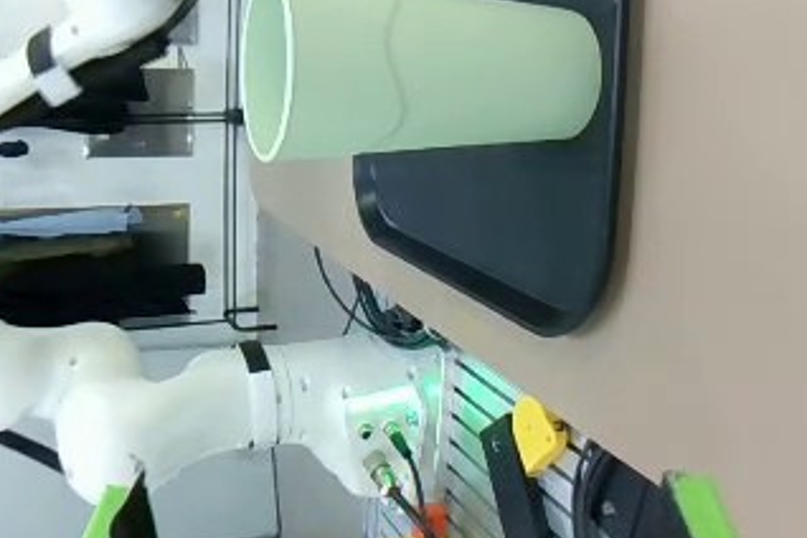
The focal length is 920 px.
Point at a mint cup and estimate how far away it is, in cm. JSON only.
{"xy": [359, 67], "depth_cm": 37.4}
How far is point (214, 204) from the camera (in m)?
4.179
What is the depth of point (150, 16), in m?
0.710
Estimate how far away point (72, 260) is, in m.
3.866
